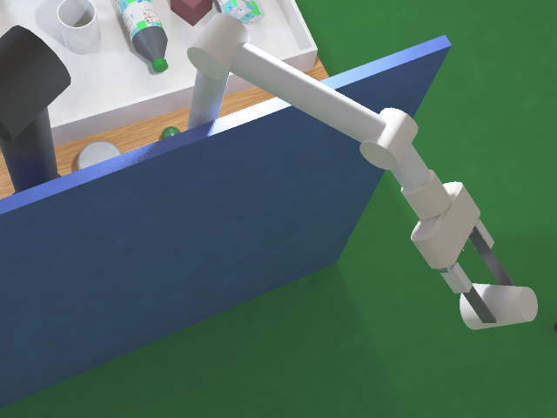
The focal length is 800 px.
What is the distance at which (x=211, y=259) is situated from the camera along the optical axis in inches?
63.44

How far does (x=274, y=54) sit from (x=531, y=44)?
1.151 metres

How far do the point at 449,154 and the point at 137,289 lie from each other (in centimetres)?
111.0

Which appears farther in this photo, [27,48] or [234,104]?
[234,104]

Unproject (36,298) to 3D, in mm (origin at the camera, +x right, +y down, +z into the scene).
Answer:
(-410, 151, 1358)

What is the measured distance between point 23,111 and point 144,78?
2.417 ft

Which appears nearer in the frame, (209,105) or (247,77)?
(247,77)

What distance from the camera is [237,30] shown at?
3.101 ft

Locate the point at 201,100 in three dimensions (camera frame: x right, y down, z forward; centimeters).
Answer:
(-10.2, -14.3, 105.8)

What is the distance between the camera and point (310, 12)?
2.444m

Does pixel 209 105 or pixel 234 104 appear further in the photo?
pixel 234 104

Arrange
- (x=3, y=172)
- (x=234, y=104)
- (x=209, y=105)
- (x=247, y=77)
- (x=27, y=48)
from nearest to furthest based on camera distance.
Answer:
(x=27, y=48) < (x=247, y=77) < (x=209, y=105) < (x=3, y=172) < (x=234, y=104)

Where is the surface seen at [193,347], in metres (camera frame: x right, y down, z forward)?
(-0.215, 0.351, 2.029)

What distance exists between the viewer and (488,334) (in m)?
2.119

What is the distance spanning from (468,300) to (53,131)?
32.59 inches

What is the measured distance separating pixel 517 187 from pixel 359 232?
1.596ft

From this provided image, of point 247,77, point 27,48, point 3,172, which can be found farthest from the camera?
point 3,172

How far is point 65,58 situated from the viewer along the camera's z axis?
1.612 metres

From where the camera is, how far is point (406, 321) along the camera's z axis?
2110 mm

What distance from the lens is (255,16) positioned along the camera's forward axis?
65.22 inches

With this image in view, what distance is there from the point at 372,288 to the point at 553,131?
0.752m

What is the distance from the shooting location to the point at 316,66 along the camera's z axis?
1.666 meters

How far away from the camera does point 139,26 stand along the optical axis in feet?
5.186
